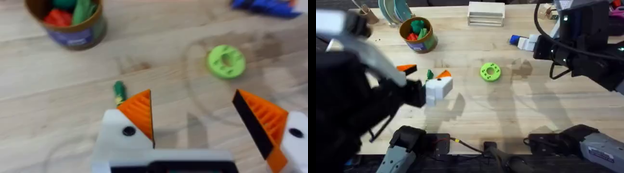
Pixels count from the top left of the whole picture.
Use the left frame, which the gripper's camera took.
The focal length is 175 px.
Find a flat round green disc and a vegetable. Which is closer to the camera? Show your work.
Flat round green disc: at (226, 61), depth ~ 44.4 cm
Vegetable: at (118, 92), depth ~ 36.4 cm
Comparison: 36.4 < 44.4
Answer: vegetable
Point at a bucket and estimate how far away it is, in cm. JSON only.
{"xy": [72, 37], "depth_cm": 34.4}
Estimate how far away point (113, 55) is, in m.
0.413
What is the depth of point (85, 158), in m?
0.342
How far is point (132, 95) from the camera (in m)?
0.389
